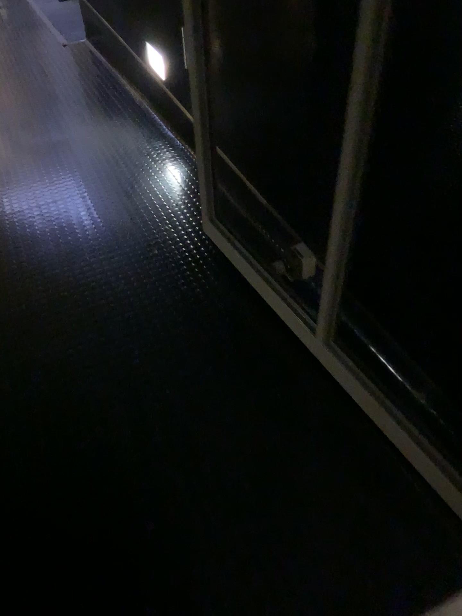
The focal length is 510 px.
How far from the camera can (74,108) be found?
10.2ft

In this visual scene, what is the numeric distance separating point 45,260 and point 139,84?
5.03 ft

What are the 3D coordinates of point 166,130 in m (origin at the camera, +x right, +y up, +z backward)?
(-0.34, 0.92, -2.73)

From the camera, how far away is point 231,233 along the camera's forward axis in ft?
5.67

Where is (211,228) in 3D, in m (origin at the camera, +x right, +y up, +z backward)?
(-0.06, 0.25, -1.77)

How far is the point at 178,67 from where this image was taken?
8.74 ft

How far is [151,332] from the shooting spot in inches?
63.8

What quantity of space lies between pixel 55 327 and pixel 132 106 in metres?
1.86

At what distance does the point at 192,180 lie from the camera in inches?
89.8

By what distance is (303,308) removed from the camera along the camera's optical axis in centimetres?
147

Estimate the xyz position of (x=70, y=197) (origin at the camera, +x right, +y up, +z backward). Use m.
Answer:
(-0.72, 0.47, -2.30)

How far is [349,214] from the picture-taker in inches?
42.6

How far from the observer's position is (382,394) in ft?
4.18

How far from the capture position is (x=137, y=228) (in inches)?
81.6
